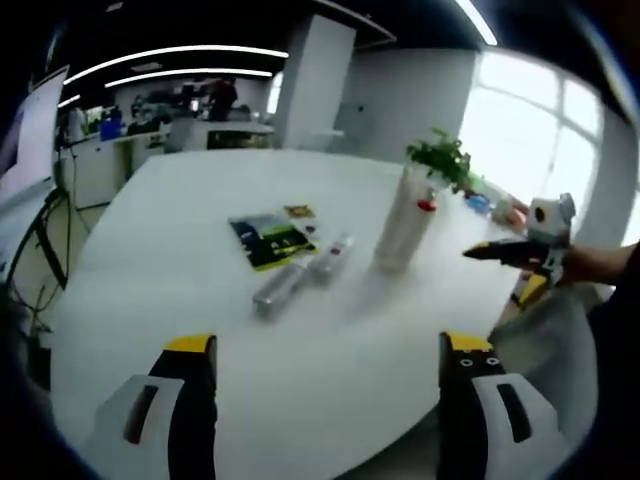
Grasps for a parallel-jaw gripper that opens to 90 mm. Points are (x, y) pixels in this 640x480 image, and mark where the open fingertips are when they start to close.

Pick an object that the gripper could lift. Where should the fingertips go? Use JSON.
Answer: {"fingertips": [[315, 252], [346, 276]]}

